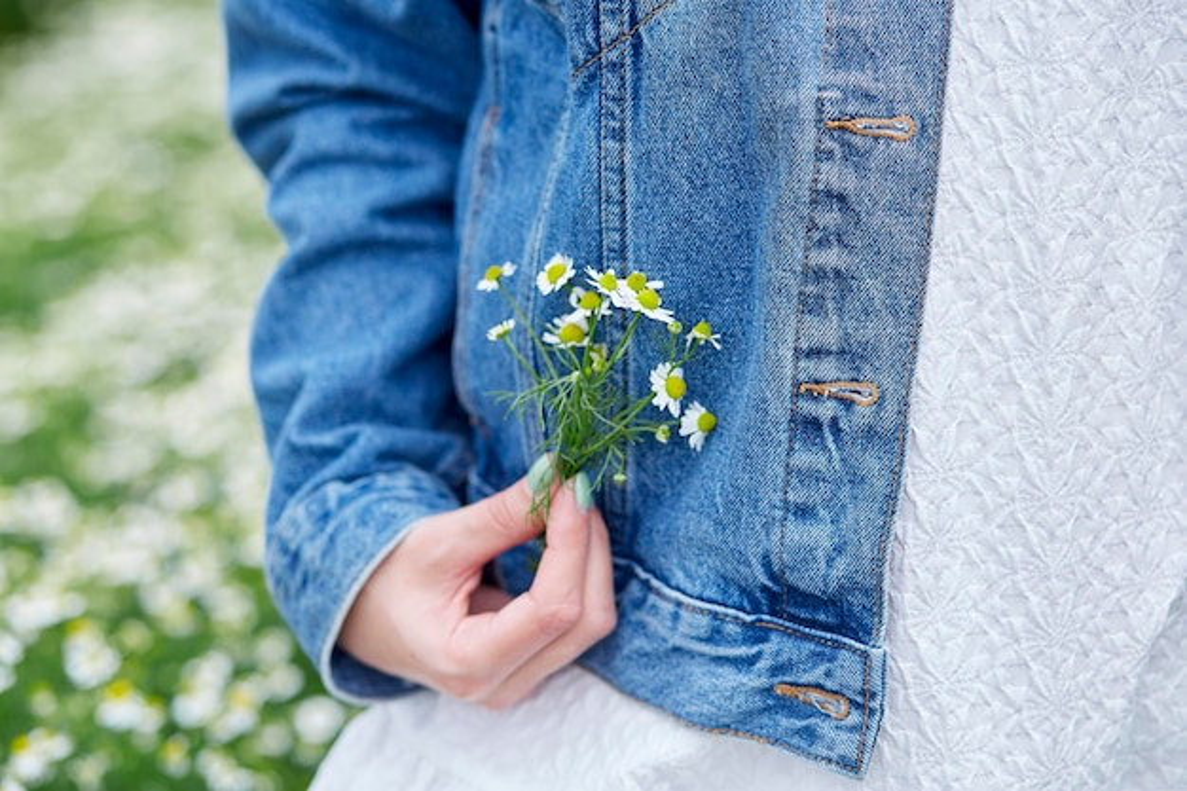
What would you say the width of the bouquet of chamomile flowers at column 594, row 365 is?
7.6 cm
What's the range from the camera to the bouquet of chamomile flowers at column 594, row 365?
70.0 cm
